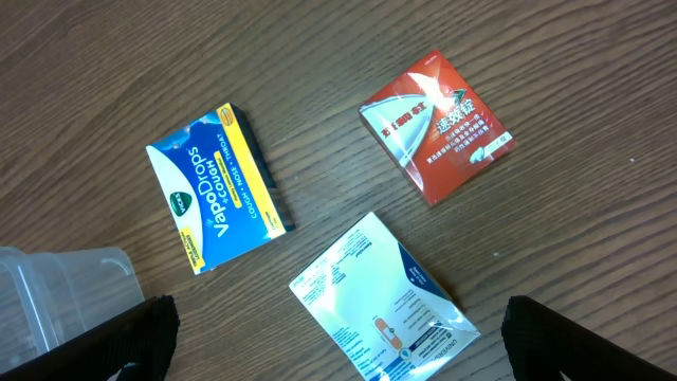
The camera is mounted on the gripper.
(1) What's the grasp width for the red box at (438, 130) in inches? Round it. Just the number.
Solution: 3
(2) Determine the distance from the container at (67, 290) to the red box at (438, 130). Answer in inches. Round it. Just the number.
Solution: 11
(3) The red box at (438, 130) is how far from the camera in inches? Round it. Just the number.
Solution: 9
(4) How far does the container at (67, 290) lie from the point of view of this shot in inches? Round it. Just the number.
Solution: 9
